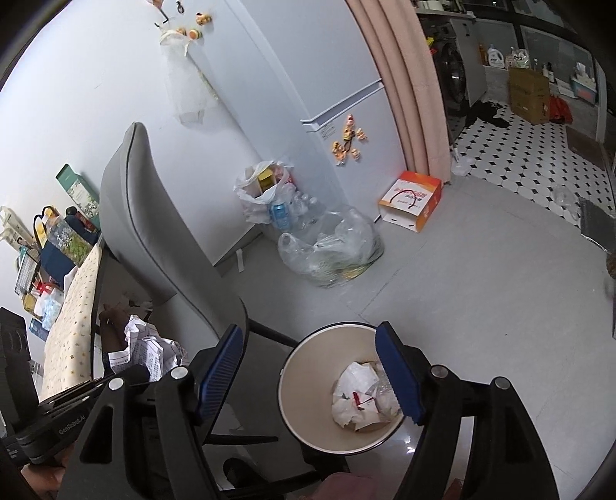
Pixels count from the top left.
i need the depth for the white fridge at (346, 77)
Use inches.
The white fridge at (346, 77) sits about 24.5 inches away.
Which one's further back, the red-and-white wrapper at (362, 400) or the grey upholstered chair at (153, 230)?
It's the red-and-white wrapper.
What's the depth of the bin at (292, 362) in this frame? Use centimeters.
Maybe 42.0 centimeters.
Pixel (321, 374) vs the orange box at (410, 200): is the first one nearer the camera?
yes
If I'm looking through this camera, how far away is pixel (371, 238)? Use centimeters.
The depth is 79.7 centimeters.
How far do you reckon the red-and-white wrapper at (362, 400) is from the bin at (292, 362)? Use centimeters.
They're about 22.4 centimeters apart.
